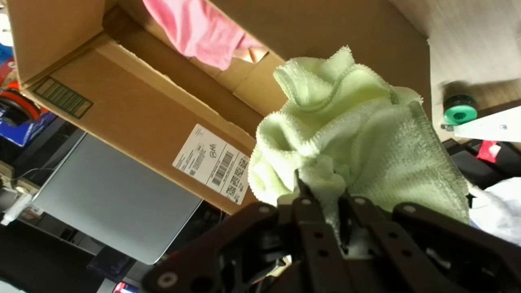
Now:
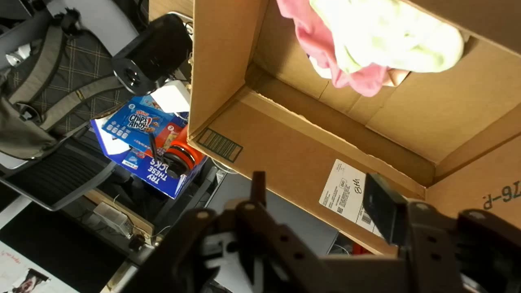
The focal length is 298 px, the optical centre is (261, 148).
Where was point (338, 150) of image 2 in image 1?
[199, 115]
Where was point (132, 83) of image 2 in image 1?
out of view
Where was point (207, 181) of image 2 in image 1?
hidden
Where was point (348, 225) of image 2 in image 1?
[198, 186]
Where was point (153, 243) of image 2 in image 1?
[14, 187]
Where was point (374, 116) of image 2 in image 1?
[240, 86]
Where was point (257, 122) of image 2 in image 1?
[114, 77]
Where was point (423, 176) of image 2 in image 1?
hidden
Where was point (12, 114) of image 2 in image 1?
out of view
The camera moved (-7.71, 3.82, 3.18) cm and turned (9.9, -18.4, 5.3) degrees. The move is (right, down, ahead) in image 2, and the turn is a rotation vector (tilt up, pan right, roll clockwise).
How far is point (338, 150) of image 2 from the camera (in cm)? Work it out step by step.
In image 1: (199, 115)
Lens distortion: small
Without the rotation = (199, 115) rotated by (-9.9, 18.4, -5.3) degrees = (296, 168)
Parallax in x = 296 − 338 = -42 px
Pixels from centre = 296 − 261 = 35 px
Depth = (focal length × move right − pixels from centre × move ahead) ÷ parallax = (298 × (-7.71) − 35 × 3.18) ÷ (-42) = (-2297.58 − 111.3) ÷ (-42) = -2408.88 ÷ (-42) = 57.4 cm
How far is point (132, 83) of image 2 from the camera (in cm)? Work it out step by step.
In image 1: out of view, so can't triangulate
Depth by eye ≈ 65.1 cm
